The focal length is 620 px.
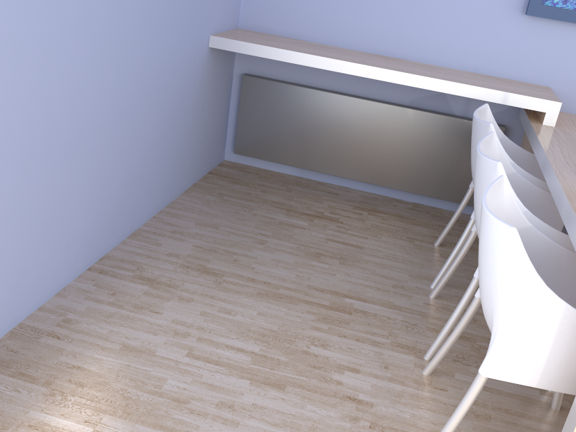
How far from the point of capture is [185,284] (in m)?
2.56

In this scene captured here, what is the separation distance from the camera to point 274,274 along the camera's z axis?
2733 mm

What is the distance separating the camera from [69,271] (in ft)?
7.98

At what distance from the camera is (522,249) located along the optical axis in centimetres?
150

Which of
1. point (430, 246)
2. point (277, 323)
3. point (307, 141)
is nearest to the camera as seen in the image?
point (277, 323)

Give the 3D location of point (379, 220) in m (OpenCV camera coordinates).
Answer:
(0.52, 0.03, 3.46)

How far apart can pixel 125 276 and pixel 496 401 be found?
150cm

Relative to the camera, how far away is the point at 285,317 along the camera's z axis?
7.98 feet

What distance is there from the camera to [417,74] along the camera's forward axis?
3086mm

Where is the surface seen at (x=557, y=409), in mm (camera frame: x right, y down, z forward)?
(937, 672, 2130)

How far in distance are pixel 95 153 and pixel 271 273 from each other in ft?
2.96

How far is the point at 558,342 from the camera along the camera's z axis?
1556 mm

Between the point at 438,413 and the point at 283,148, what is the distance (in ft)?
6.99

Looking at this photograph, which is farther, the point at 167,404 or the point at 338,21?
the point at 338,21

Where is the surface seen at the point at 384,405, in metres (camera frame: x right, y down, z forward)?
(0.32, 0.63, 2.04)

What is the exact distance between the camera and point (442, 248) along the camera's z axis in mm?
3235

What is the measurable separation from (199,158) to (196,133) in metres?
0.19

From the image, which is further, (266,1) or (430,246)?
(266,1)

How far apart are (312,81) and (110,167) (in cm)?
156

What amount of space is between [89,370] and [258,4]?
241 cm

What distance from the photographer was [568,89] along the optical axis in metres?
3.34

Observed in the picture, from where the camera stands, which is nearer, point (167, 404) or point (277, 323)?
point (167, 404)

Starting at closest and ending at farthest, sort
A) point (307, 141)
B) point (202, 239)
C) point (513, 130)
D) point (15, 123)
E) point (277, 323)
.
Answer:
point (15, 123), point (277, 323), point (202, 239), point (513, 130), point (307, 141)
